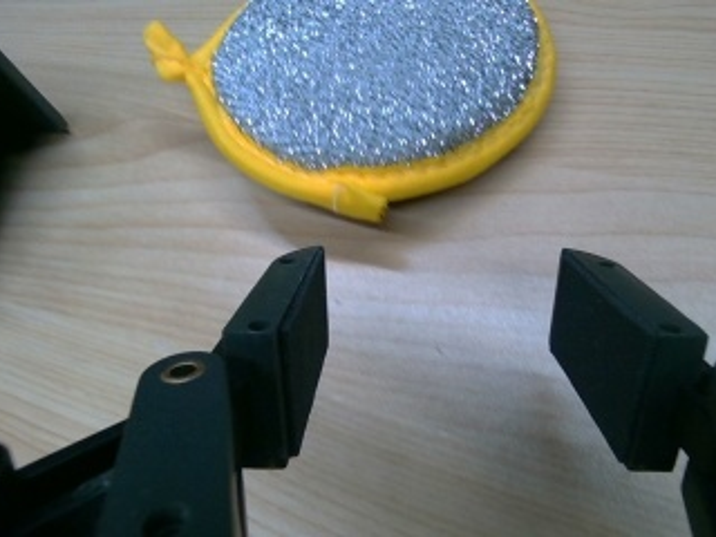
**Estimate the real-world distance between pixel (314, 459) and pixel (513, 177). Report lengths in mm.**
101

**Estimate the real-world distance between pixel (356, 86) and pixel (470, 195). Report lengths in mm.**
48

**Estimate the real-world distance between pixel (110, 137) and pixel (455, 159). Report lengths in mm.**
146

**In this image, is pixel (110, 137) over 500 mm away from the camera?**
Nope

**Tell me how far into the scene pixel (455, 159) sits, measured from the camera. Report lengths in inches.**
5.3

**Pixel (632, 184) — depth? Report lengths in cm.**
14.0

